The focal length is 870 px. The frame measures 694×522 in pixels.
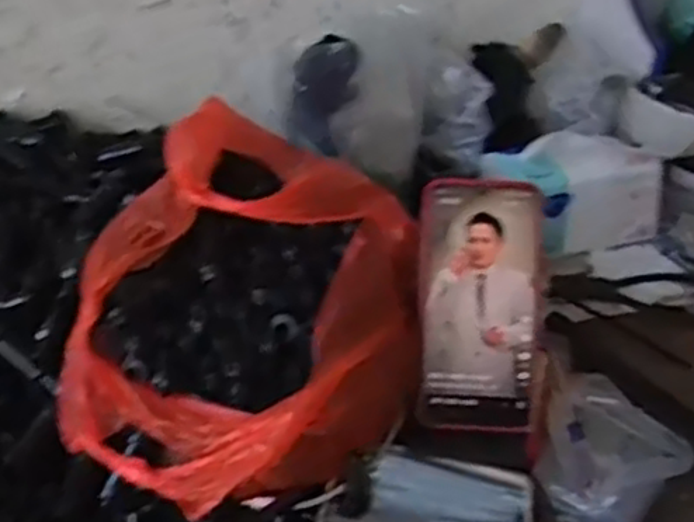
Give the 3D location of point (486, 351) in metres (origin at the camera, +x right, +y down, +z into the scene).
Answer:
(0.092, 0.059, 0.578)

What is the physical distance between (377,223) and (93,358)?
7.96 inches

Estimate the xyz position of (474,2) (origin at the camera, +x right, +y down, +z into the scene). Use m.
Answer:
(0.134, -0.274, 0.915)

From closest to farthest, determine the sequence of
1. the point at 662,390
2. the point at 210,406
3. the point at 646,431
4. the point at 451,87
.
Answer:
the point at 210,406
the point at 646,431
the point at 662,390
the point at 451,87

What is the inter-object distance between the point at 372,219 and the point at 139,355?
0.576 feet

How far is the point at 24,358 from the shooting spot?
0.581 m

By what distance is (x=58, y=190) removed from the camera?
2.356 ft

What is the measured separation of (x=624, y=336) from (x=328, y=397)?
35.4cm

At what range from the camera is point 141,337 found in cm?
54.9

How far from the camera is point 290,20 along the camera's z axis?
84.8 centimetres

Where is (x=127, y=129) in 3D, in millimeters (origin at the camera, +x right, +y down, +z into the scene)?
(-209, -125, 827)

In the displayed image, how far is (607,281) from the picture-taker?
0.803m

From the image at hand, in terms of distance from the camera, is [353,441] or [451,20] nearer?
[353,441]

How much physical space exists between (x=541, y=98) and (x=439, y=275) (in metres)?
0.339

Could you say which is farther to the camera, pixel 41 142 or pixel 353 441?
pixel 41 142

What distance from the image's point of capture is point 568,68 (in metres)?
0.870

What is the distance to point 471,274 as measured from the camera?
1.899ft

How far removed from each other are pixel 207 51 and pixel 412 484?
0.449 metres

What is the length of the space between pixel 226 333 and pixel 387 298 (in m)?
0.108

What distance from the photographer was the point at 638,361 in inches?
29.29

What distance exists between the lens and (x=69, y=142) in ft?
2.580

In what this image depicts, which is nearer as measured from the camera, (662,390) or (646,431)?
(646,431)

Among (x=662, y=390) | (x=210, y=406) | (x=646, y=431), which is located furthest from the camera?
(x=662, y=390)
